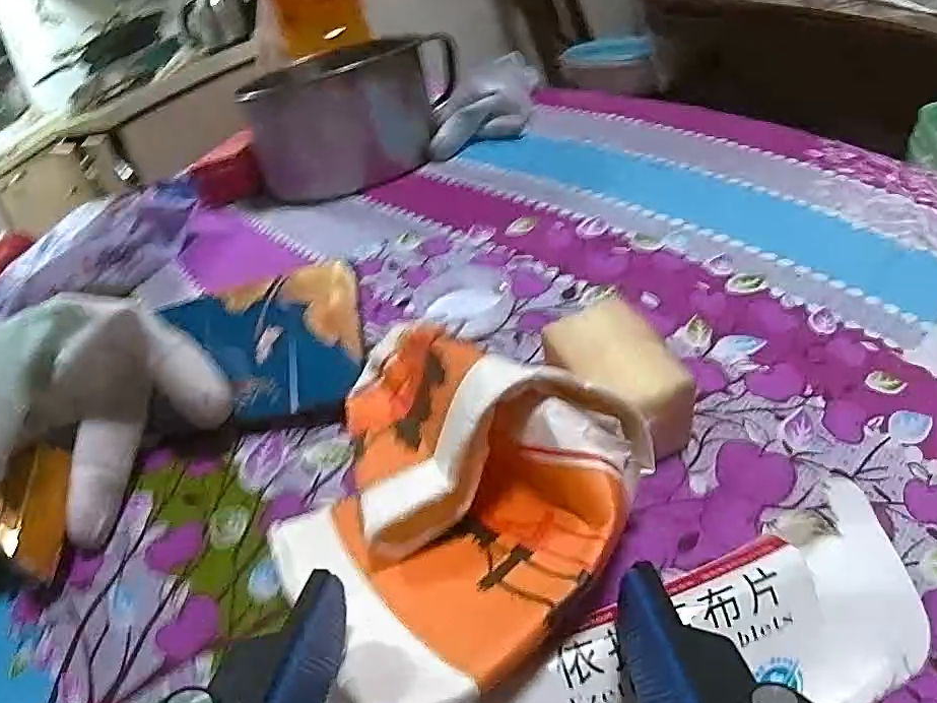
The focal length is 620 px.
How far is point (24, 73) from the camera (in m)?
2.124
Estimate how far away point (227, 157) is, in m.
0.412
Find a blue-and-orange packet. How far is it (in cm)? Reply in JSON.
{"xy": [285, 342], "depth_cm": 22.2}
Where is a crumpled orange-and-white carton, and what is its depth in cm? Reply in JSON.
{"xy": [478, 515], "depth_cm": 14.0}
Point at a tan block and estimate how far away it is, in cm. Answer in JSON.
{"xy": [615, 364], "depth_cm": 17.5}
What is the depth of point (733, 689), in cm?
7.8
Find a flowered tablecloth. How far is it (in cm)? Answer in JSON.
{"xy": [832, 331], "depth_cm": 20.9}
